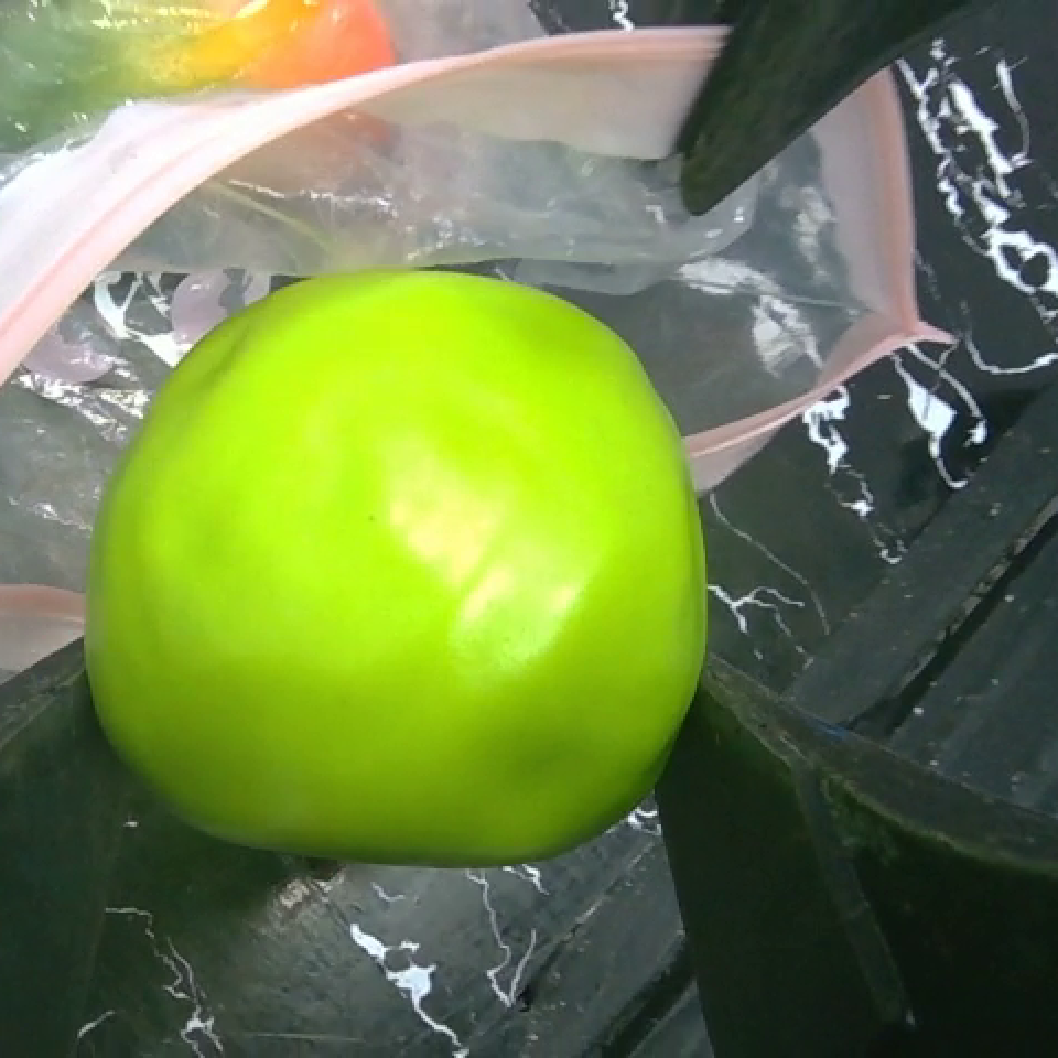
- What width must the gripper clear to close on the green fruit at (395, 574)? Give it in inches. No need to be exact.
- 3 in
